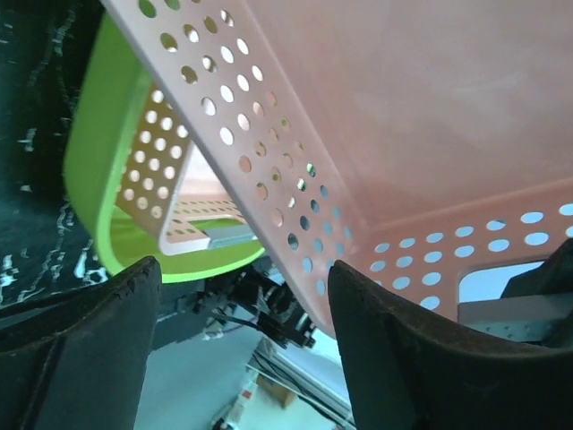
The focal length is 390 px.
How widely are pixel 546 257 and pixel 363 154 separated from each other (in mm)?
104

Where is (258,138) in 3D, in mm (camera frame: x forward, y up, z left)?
(190, 37, 14)

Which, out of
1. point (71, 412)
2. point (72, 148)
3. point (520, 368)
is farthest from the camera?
point (72, 148)

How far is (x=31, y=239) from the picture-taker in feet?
0.884

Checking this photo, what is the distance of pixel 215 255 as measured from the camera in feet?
1.190

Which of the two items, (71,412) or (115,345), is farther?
(115,345)

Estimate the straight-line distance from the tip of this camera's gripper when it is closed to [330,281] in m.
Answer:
0.034

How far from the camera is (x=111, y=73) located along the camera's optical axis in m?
0.219

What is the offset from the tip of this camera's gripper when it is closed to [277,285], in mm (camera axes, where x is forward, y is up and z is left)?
(446, -88, -3)

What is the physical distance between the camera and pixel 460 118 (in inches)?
8.29

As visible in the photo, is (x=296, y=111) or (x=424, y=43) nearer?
(x=424, y=43)

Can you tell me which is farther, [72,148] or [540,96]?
[72,148]

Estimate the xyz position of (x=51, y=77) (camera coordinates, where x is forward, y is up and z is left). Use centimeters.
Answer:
(23.3, 8.8, 15.0)

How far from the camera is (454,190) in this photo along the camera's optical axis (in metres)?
0.228

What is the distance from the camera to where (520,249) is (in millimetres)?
194

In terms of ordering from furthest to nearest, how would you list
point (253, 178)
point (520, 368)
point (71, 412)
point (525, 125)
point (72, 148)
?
point (72, 148)
point (525, 125)
point (253, 178)
point (71, 412)
point (520, 368)

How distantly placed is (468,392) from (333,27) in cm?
19.5

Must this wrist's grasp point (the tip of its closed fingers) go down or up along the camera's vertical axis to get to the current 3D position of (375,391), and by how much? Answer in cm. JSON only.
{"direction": "down", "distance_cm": 2.4}

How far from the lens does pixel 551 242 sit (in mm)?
190

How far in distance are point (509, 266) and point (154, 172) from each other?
0.216 meters

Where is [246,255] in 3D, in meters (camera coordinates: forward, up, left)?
(0.411, -0.043, 0.043)

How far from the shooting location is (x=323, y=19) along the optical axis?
0.208 meters

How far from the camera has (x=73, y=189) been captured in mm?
242

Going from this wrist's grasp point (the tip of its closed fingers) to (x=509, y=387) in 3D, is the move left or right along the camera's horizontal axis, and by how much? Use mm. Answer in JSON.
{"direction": "right", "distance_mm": 46}

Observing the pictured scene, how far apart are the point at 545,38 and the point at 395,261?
4.87 inches

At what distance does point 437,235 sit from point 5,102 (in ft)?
0.864

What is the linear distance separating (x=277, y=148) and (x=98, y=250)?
0.409 feet
